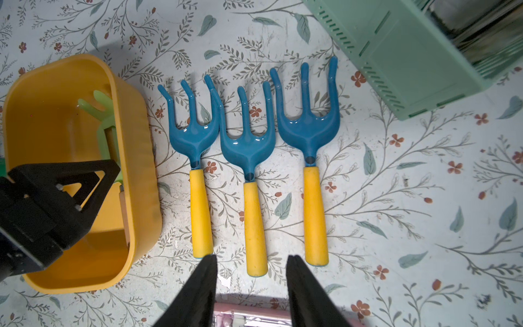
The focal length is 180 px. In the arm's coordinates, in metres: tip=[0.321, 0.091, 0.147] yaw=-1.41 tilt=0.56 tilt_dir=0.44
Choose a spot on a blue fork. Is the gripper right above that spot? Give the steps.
Blue fork: at (309, 132)
Where the gripper would land: (274, 211)
Gap right in the picture ≈ 0.042 m
Gap up in the picture ≈ 0.090 m
Picture right, in the arm's axes = (cos(yaw), sin(yaw)) = (cos(-1.41), sin(-1.41)) = (0.160, -0.987)
Picture up, in the arm's axes = (-sin(yaw), cos(yaw)) = (0.987, 0.160)
Move = gap right × picture right + gap up × picture up = 0.042 × (0.160, -0.987) + 0.090 × (0.987, 0.160) = (0.096, -0.027) m
New position = tip + move = (0.321, 0.091) + (0.096, -0.027) = (0.417, 0.064) m
Distance to move = √(0.096² + (-0.027)²) = 0.100 m
Lined up (within 0.02 m)? 0.100 ≥ 0.02, so no
